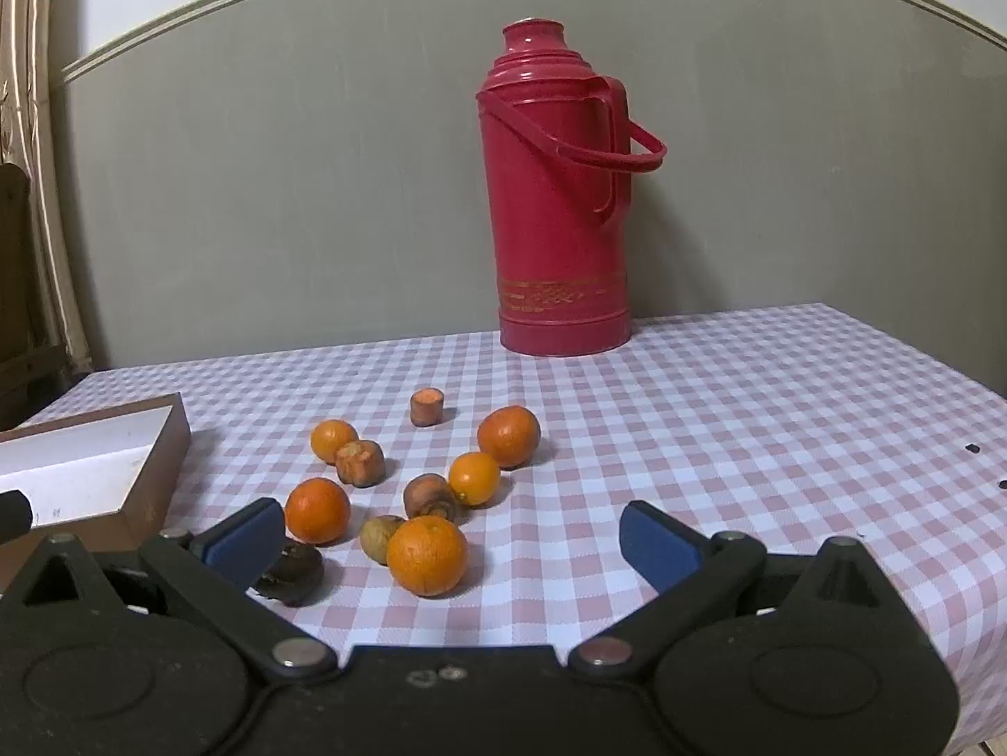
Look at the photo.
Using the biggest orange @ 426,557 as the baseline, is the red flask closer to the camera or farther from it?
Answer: farther
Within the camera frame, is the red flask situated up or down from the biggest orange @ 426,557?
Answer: up
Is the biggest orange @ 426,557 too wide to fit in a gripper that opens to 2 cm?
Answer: yep
